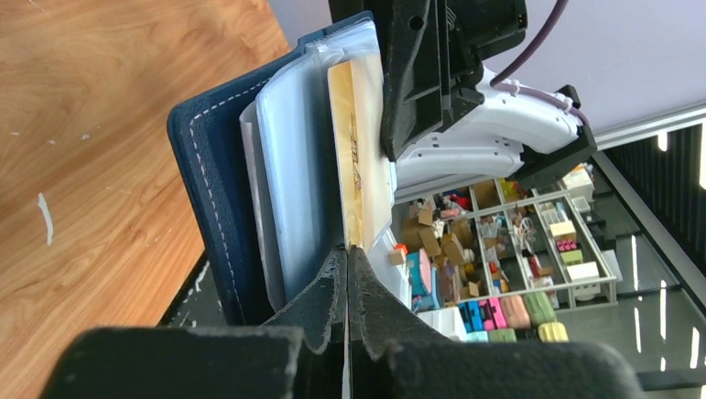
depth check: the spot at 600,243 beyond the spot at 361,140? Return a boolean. true
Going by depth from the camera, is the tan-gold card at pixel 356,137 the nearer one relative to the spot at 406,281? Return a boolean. true
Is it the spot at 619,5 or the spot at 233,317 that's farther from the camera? spot at 619,5
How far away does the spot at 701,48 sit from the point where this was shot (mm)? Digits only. 663
